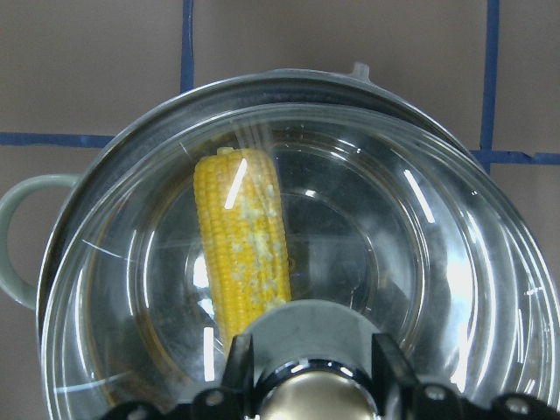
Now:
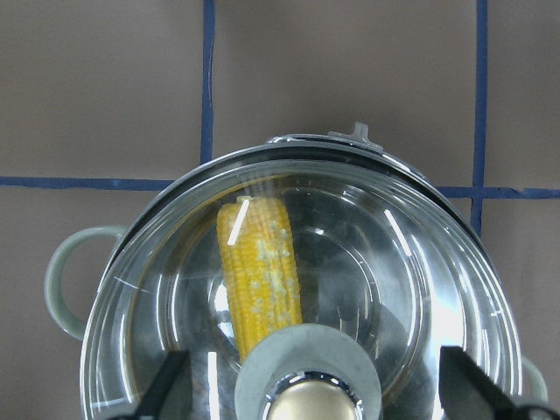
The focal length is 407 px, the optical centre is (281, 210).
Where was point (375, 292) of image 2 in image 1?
[373, 262]
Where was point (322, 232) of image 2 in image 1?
[314, 194]
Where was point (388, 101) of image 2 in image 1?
[390, 53]
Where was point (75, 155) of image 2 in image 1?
[38, 107]
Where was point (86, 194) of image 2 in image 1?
[50, 152]
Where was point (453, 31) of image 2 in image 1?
out of view
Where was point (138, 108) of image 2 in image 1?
[109, 54]
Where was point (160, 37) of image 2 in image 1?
out of view
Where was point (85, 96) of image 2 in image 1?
[49, 40]
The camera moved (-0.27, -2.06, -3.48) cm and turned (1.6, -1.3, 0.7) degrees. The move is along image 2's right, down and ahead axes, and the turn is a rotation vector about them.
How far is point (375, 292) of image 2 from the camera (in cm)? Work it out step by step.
Match in image 1: (373, 262)
Lens distortion: small
Corrected for the turn = (373, 262) rotated by (-1.6, 1.3, -0.7) degrees = (384, 273)
Disparity in y = 273 - 292 = -19 px
Pixels from centre = 273 - 210 = 63 px
Depth = (focal length · move down - pixels from centre · move ahead) / disparity = (407 · (-2.06) - 63 · (-3.48)) / (-19) = (-838.42 - (-219.24)) / (-19) = -619.18 / (-19) = 32.6 cm
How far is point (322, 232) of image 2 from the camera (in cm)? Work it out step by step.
Match in image 1: (314, 194)
Lens distortion: small
Corrected for the turn = (314, 194) rotated by (-1.6, 1.3, -0.7) degrees = (323, 205)
Disparity in y = 205 - 232 = -27 px
Pixels from centre = 205 - 210 = -5 px
Depth = (focal length · move down - pixels from centre · move ahead) / disparity = (407 · (-2.06) - (-5) · (-3.48)) / (-27) = (-838.42 - 17.4) / (-27) = -855.82 / (-27) = 31.7 cm
